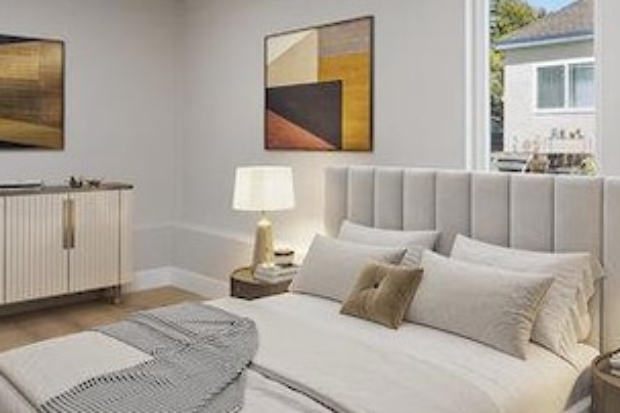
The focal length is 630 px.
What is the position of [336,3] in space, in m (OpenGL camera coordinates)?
(0.19, 1.41, -4.26)

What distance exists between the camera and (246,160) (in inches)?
209

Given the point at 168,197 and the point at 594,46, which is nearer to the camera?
the point at 594,46

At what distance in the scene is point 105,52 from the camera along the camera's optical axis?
5684 mm

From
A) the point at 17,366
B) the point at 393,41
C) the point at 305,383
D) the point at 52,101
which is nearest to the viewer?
the point at 305,383

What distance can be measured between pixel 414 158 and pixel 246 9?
2265 mm

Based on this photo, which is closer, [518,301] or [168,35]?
[518,301]

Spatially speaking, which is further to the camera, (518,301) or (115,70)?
(115,70)

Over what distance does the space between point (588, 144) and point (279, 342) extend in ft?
5.63

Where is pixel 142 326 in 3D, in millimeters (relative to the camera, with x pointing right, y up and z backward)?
(-692, -500, -2936)

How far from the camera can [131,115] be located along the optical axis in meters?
5.90

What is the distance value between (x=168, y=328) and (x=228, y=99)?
2.99 m

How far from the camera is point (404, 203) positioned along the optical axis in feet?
11.6

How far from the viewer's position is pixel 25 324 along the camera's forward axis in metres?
5.12

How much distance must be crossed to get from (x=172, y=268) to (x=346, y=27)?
303 centimetres

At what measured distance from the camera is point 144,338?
9.10ft

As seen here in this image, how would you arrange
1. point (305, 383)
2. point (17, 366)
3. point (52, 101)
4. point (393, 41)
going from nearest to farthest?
1. point (305, 383)
2. point (17, 366)
3. point (393, 41)
4. point (52, 101)

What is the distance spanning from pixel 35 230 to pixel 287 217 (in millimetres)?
1866

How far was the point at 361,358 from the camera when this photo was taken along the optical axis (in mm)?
2335

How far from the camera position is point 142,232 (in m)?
6.01

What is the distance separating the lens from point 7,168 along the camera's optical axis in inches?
211

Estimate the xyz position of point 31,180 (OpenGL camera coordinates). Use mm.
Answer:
(-2155, 234, -5462)

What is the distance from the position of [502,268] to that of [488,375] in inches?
23.7
